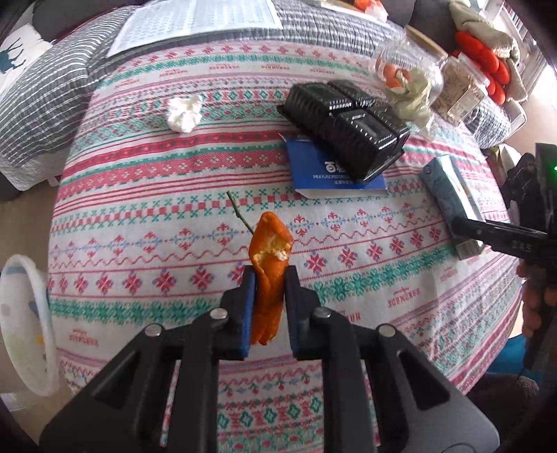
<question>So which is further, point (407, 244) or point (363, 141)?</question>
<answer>point (407, 244)</answer>
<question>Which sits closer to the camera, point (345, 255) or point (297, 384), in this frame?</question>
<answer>point (297, 384)</answer>
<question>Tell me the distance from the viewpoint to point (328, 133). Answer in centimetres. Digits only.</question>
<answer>16.1</answer>
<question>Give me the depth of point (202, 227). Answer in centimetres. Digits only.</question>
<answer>15.7</answer>
